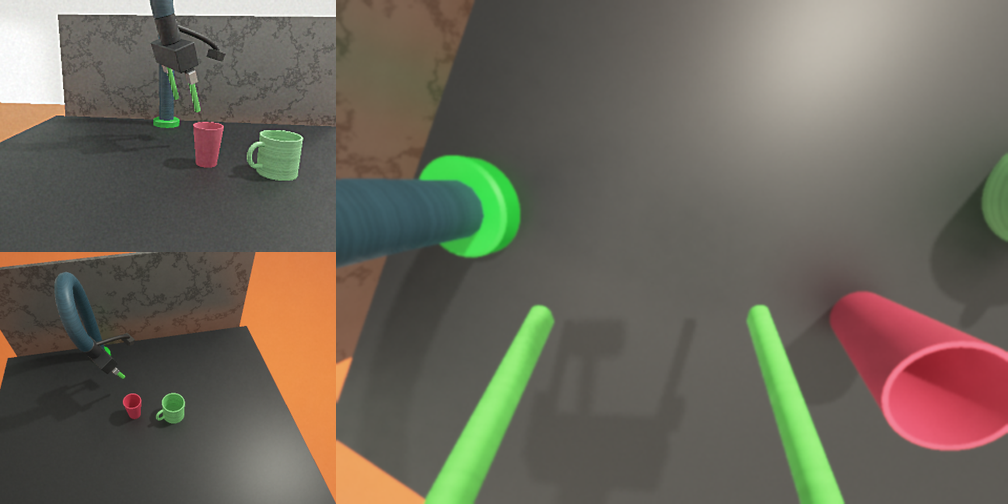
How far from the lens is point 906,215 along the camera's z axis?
0.665 ft

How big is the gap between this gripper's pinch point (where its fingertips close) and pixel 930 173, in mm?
230

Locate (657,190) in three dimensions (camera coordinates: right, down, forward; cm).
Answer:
(-1.2, -5.2, 22.5)

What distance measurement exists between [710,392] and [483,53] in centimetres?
36.8

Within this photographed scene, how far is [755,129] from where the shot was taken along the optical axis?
204 mm

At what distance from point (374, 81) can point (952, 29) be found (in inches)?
19.57

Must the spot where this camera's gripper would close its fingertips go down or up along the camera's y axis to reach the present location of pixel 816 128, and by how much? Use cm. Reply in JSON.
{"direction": "up", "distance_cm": 12.6}

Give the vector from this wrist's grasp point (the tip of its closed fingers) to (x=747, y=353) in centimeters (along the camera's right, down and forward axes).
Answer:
(8.2, 6.4, 11.5)

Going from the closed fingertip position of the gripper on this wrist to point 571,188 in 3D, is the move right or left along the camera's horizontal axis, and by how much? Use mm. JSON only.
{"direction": "left", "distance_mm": 79}

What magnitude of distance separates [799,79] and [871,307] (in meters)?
0.174

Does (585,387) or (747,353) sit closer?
(747,353)

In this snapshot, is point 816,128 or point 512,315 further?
point 512,315

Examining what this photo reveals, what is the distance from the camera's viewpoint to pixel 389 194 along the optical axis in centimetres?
16.6

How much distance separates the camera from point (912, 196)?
0.199m

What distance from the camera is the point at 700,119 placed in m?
0.208

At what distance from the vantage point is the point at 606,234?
0.241 meters

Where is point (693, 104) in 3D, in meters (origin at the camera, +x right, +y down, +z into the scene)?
(0.017, -0.116, 0.206)

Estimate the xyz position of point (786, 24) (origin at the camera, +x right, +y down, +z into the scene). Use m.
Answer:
(0.081, -0.161, 0.185)

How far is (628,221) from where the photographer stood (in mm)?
235

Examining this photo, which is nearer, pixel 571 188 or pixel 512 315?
pixel 571 188

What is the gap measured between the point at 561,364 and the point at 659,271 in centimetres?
15.5

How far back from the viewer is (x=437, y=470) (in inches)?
13.91

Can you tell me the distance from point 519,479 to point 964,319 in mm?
508

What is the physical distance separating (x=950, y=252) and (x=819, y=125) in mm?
143

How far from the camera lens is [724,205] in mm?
220
